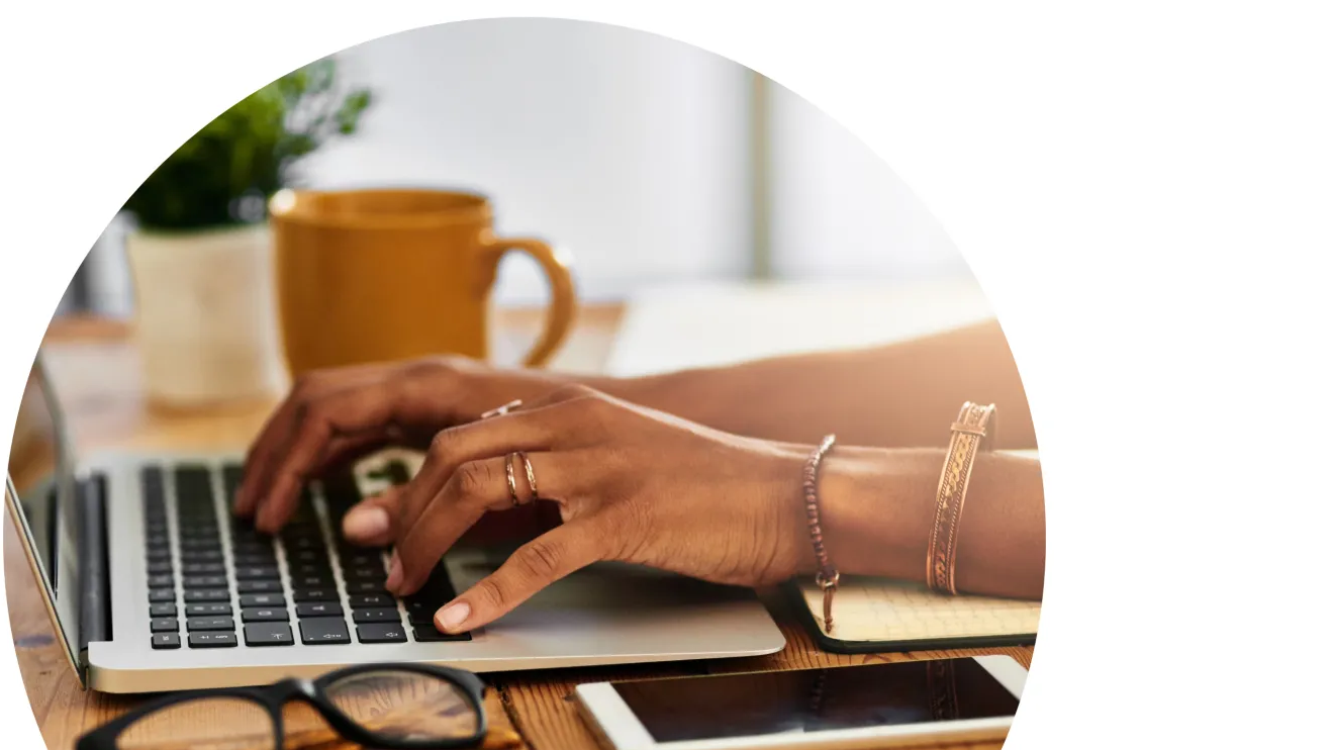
Question: Looking at this photo, what's the depth of the black eyeglasses? Measure in millimetres. Use a full sentence.
Answer: In camera coordinates, the black eyeglasses have a depth of 645 millimeters.

Question: Report the longest visible dimension of the yellow ceramic mug. Measure in millimetres. Use a full sentence.
Answer: The actual length of the yellow ceramic mug is close to 126 millimeters.

Question: Estimate the distance between the camera and the yellow ceramic mug. Measure in millimetres. Use a full sentence.
Answer: The depth of the yellow ceramic mug is 911 millimeters.

